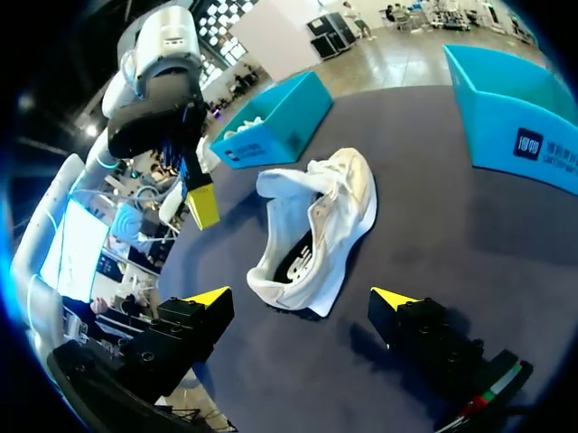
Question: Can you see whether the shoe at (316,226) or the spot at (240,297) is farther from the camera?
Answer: spot at (240,297)

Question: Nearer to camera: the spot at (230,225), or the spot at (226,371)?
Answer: spot at (226,371)

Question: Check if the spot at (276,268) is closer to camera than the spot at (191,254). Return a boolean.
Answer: true

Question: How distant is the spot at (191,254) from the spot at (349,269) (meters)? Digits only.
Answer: 0.557

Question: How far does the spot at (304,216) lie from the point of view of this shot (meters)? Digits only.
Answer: 0.282

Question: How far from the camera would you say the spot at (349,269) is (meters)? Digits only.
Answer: 0.271

